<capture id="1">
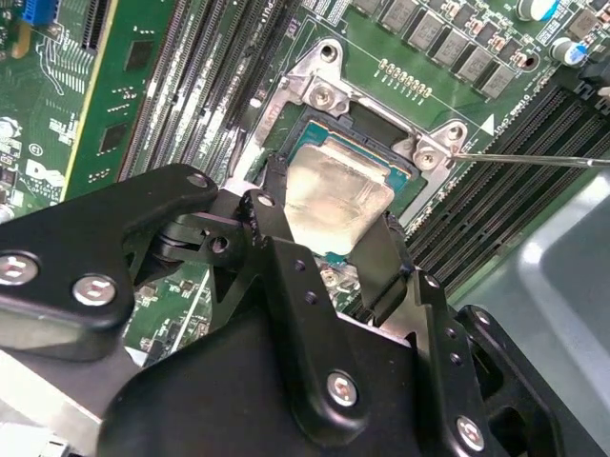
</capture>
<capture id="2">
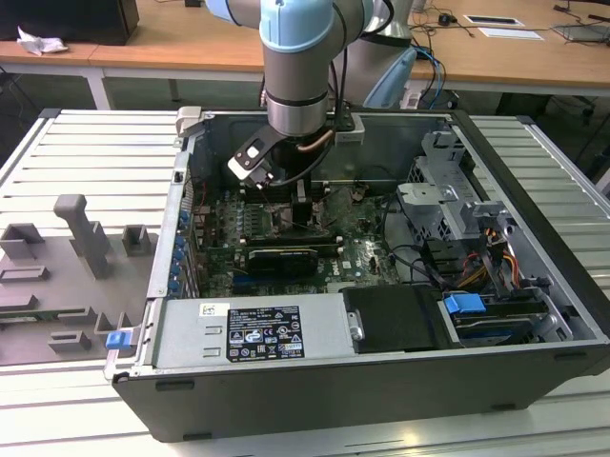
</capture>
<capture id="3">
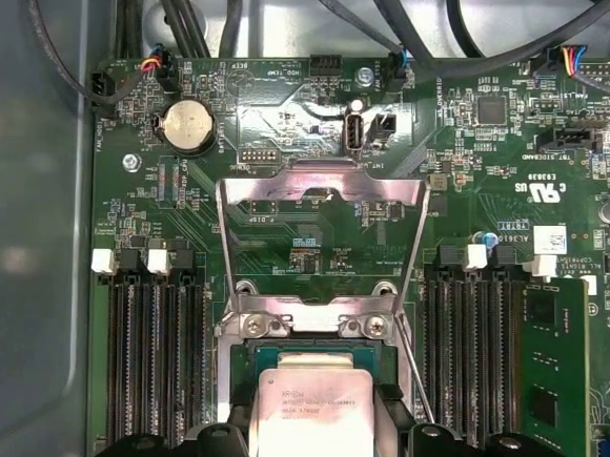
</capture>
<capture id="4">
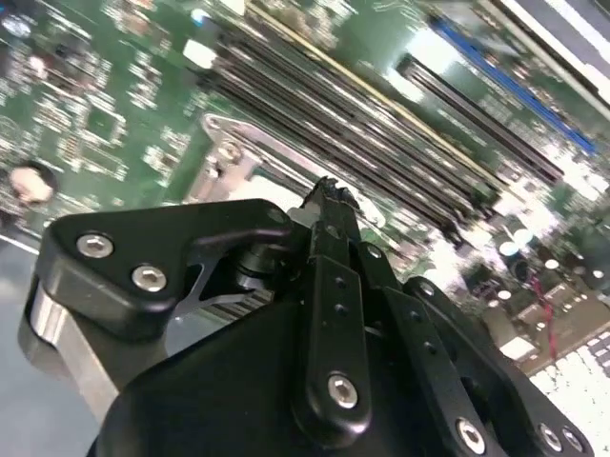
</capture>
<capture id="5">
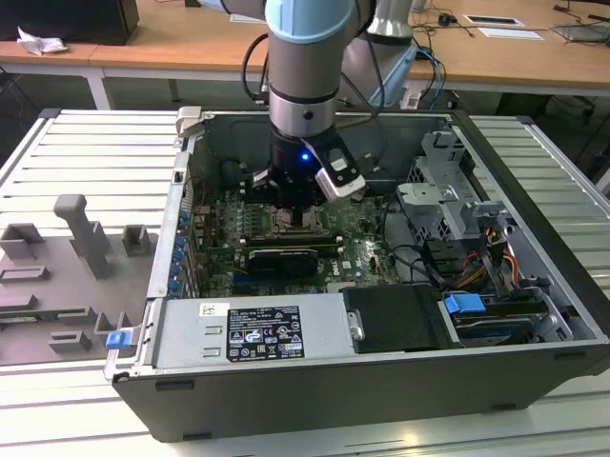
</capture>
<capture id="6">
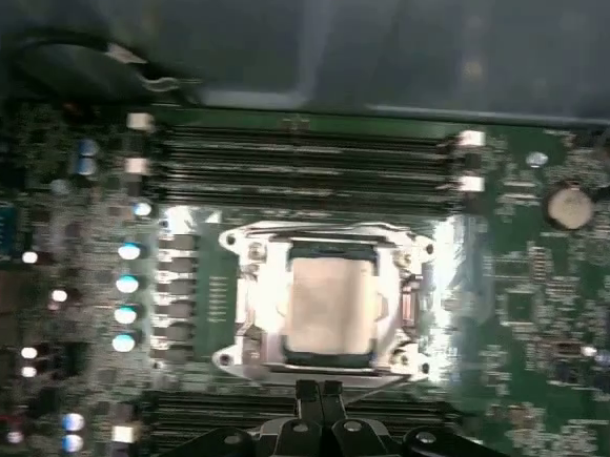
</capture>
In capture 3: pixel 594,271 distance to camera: 16.8 centimetres
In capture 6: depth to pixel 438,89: 17.8 centimetres
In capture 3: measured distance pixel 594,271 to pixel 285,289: 12.4 centimetres
